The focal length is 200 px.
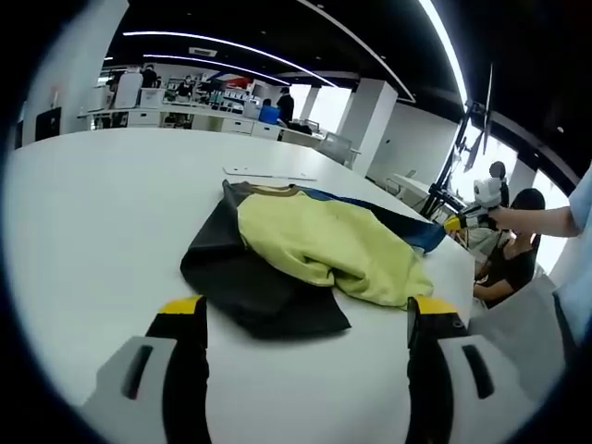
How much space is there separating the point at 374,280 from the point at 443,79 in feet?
13.51

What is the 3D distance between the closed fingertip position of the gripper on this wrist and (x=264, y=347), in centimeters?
7.2

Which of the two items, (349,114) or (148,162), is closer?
(148,162)

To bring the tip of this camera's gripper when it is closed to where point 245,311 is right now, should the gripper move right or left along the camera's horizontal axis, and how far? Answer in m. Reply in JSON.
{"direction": "left", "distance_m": 0.050}

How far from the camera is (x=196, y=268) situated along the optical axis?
0.18 meters

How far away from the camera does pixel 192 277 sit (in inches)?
6.67

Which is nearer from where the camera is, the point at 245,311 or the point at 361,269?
the point at 245,311

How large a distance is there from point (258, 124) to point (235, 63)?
4.80 m

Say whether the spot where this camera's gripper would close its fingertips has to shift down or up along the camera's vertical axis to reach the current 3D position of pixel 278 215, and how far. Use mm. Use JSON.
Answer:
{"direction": "up", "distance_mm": 53}

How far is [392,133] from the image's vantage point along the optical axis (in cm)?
451.3

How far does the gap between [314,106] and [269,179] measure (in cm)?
621.0

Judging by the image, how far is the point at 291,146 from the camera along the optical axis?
1.09 metres

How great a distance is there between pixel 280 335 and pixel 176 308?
0.11 m

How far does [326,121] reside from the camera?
5.36m

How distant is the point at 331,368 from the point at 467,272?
0.54 metres

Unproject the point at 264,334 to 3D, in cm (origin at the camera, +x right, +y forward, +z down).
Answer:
(-3.7, 15.1, 10.6)

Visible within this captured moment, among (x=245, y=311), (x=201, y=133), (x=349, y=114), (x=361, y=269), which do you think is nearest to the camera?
(x=245, y=311)

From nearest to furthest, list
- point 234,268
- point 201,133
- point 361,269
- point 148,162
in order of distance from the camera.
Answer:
point 234,268 < point 361,269 < point 148,162 < point 201,133

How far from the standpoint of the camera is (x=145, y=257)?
6.38 inches

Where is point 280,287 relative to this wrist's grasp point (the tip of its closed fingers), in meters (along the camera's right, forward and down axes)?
(-0.023, 0.074, 0.024)

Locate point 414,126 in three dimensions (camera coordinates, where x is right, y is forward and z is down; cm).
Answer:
(284.4, 406.3, -235.6)

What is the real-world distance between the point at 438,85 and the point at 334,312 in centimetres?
447.1

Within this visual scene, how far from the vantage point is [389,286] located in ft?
0.80

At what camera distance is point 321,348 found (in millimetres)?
155

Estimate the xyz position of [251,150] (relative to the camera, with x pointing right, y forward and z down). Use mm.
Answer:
(-209, 709, -261)

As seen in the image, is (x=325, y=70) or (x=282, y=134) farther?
(x=325, y=70)

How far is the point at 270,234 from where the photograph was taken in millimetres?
256
